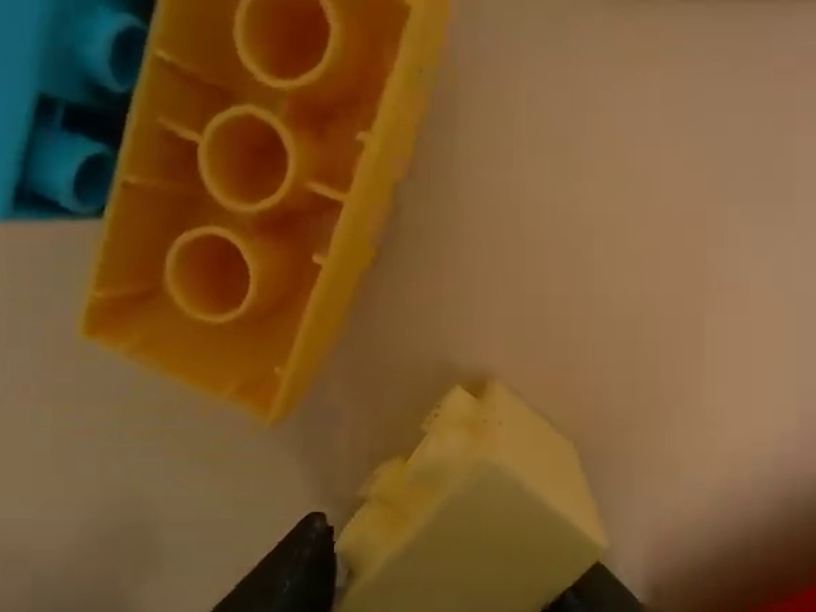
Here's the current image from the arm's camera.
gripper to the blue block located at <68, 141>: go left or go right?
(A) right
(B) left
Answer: (B)
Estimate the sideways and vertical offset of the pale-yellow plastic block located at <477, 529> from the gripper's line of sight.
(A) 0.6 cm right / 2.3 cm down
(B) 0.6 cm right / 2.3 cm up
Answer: (B)
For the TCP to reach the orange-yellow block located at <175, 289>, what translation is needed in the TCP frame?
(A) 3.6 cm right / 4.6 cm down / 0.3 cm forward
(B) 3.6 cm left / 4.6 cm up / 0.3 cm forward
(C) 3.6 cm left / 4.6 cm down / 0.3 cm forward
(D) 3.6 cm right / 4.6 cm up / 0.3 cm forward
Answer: (B)
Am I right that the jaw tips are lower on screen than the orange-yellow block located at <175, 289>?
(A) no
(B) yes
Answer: (B)
